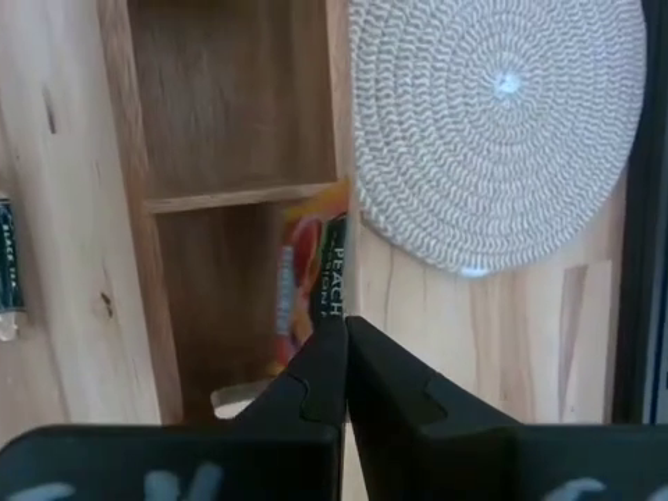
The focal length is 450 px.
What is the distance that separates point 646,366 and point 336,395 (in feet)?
1.039

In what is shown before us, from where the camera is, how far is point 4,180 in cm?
16.2

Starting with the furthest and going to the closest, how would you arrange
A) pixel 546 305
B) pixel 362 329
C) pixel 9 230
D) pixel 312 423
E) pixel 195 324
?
pixel 546 305 > pixel 195 324 > pixel 9 230 > pixel 362 329 > pixel 312 423

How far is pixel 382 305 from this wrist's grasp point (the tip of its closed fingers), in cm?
13.1

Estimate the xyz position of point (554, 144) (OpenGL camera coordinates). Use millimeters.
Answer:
(119, 58, -255)

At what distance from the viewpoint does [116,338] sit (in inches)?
7.39

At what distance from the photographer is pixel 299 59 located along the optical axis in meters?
0.178

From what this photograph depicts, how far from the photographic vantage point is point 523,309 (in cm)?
27.7

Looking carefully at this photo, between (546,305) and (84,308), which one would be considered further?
(546,305)

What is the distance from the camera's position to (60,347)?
0.179 meters

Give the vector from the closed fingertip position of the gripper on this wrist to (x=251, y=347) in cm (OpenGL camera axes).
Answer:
(-4.0, -2.4, -9.1)

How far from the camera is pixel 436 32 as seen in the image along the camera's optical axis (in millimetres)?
215

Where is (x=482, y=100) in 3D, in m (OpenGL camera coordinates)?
(0.073, 0.075, -0.231)

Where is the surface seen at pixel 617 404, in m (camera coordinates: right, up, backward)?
(0.194, -0.106, -0.323)

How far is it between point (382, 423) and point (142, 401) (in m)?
0.160

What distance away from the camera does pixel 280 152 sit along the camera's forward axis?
19.3 cm

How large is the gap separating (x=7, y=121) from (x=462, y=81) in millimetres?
198

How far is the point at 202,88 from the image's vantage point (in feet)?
0.584

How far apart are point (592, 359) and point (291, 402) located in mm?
306

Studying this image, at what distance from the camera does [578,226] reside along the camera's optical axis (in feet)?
0.884

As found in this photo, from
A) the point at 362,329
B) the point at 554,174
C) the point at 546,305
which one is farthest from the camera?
the point at 546,305

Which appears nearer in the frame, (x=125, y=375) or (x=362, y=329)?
(x=362, y=329)

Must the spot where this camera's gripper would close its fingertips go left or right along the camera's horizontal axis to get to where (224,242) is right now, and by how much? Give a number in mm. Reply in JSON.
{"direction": "left", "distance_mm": 50}

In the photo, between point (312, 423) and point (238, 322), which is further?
point (238, 322)

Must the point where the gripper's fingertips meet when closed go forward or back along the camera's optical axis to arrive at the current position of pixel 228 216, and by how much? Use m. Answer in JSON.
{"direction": "forward", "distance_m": 0.081}

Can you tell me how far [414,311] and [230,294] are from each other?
103mm

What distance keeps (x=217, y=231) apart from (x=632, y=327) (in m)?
0.276
